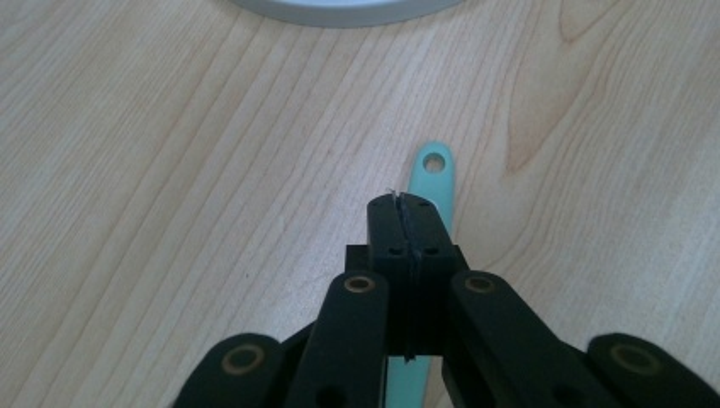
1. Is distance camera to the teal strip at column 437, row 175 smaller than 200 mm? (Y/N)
Y
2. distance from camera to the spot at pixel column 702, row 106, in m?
I'd say 0.13 m.
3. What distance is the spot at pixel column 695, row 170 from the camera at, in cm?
13 cm, roughly.
